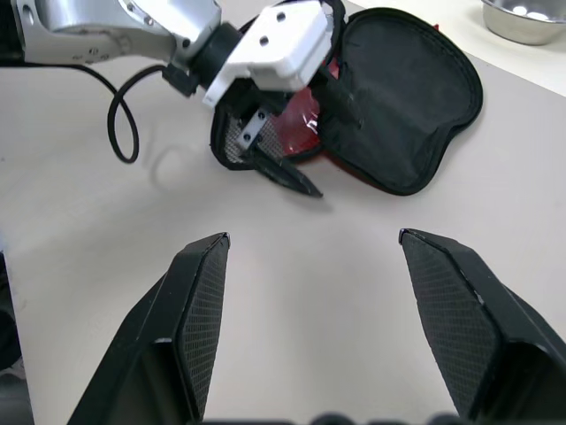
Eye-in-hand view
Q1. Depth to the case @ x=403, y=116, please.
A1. 13.3 inches.

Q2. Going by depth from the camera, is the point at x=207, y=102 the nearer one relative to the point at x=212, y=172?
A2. Yes.

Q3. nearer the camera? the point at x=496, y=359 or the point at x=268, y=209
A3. The point at x=496, y=359.

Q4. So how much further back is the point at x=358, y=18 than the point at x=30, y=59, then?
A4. 6.7 inches.

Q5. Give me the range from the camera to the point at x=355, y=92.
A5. 13.5 inches.

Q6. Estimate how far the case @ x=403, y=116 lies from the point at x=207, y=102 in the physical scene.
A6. 7.8 inches.

